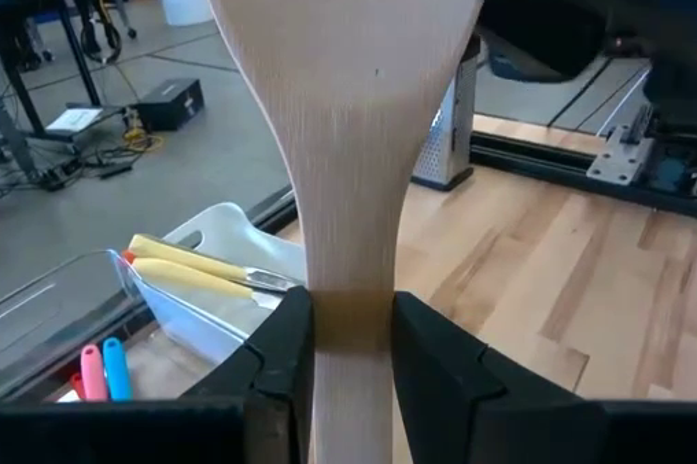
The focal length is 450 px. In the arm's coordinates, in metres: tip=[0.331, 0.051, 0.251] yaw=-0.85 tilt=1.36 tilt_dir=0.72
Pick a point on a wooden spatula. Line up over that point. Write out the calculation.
Wooden spatula: at (343, 132)
Spot straight below the gripper: (353, 309)
Offset right in the picture ≈ -0.002 m
Offset up in the picture ≈ 0.005 m
Picture right, in the arm's axes = (cos(yaw), sin(yaw)) = (cos(-0.85), sin(-0.85)) = (0.660, -0.751)
Picture up, in the arm's axes = (-sin(yaw), cos(yaw)) = (0.751, 0.660)
Move = offset right × picture right + offset up × picture up = -0.002 × (0.660, -0.751) + 0.005 × (0.751, 0.660) = (0.002, 0.005) m
New position = tip + move = (0.331, 0.051) + (0.002, 0.005) = (0.333, 0.056) m
Distance to move = √(0.002² + 0.005²) = 0.005 m
Lined up to begin with (within 0.02 m)? 0.005 < 0.02, so yes
